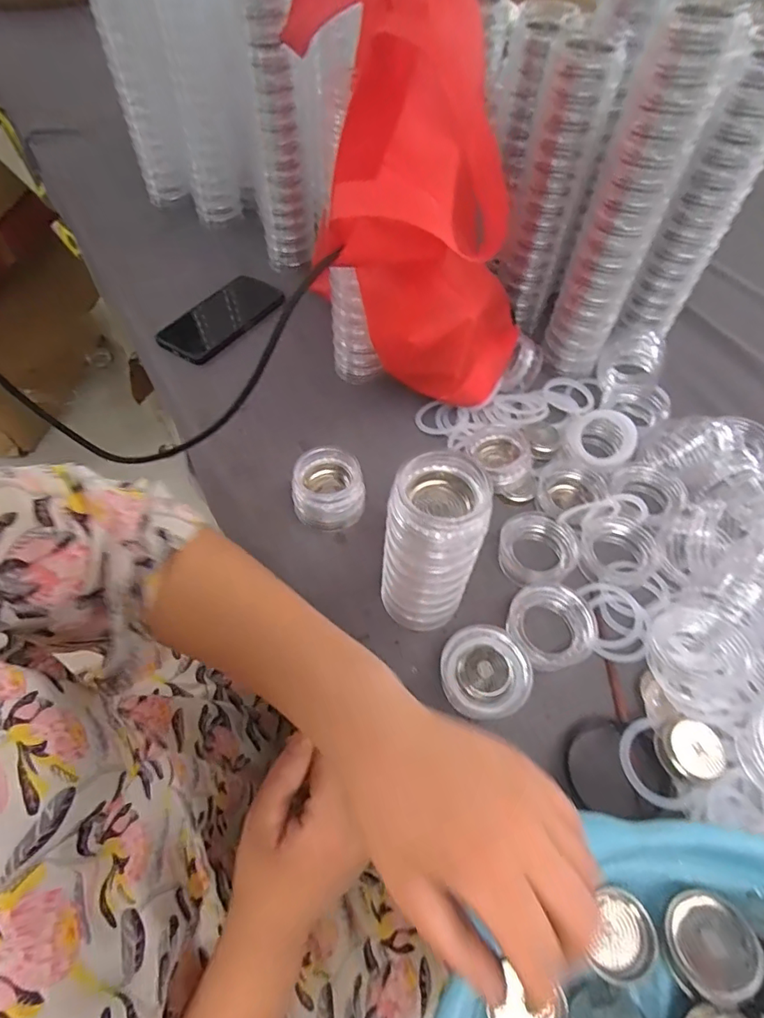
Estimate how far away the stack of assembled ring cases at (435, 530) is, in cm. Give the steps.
Opposite edges: (455, 453), (407, 629)
Physical span ≈ 13.5 cm
Span in the image = √((455 - 407)² + (629 - 453)²) = 182 px
Focal length ≈ 510 px
Depth = focal length · physical span / span in the image = 510 · 13.5 / 182 = 37.8 cm
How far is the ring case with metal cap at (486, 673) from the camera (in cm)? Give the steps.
Opposite edges: (485, 625), (485, 721)
Physical span ≈ 7.7 cm
Span in the image = 721 - 625 = 96 px
Depth = focal length · physical span / span in the image = 510 · 7.7 / 96 = 40.9 cm
